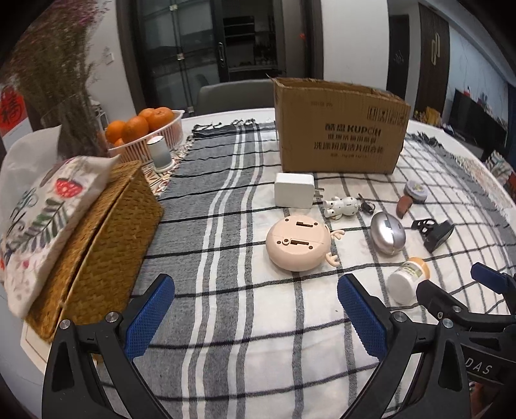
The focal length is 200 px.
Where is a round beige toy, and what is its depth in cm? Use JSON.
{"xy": [298, 242], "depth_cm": 19.9}
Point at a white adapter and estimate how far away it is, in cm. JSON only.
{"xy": [294, 190], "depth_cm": 26.0}
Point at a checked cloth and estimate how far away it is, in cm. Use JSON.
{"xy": [251, 338], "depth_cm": 16.6}
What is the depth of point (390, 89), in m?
2.234
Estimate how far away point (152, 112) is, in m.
0.399
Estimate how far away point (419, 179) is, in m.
0.315
